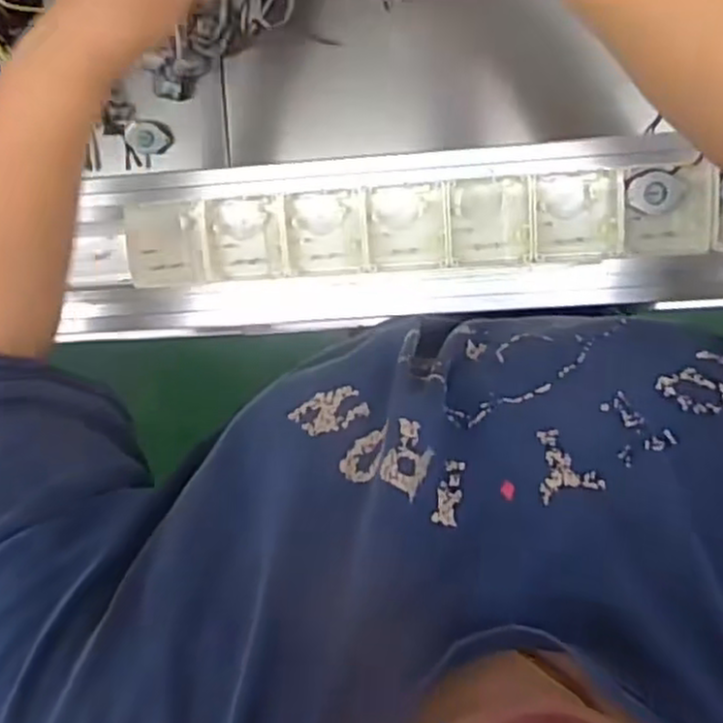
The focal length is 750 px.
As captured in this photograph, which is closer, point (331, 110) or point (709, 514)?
point (709, 514)

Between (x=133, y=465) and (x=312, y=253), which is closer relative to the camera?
(x=133, y=465)

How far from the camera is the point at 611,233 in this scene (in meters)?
0.439

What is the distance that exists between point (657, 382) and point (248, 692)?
18.8 centimetres

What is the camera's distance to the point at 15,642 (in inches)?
9.76

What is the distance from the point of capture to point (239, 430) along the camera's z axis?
0.329m

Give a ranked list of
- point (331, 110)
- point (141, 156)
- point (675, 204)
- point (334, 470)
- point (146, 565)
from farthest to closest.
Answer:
point (331, 110), point (141, 156), point (675, 204), point (334, 470), point (146, 565)

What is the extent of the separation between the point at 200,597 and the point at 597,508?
14.1 centimetres

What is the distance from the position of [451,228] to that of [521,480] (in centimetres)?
21.0

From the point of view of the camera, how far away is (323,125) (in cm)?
74.7

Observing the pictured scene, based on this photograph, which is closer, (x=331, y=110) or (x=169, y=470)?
(x=169, y=470)

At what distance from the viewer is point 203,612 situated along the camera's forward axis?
25.7cm

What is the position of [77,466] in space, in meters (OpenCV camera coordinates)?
(-0.119, 0.044, 0.316)

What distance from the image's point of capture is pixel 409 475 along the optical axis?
11.24 inches

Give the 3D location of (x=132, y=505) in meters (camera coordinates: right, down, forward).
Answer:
(-0.091, 0.057, 0.299)

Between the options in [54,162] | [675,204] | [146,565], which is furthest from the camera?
[675,204]

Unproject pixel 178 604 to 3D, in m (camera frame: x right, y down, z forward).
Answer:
(-0.063, 0.084, 0.260)

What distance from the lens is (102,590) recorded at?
265mm

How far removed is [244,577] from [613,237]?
0.298 m

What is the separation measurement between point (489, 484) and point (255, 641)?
0.330 ft

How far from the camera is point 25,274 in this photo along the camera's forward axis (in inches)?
14.23

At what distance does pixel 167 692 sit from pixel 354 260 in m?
0.290

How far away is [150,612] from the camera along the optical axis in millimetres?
258
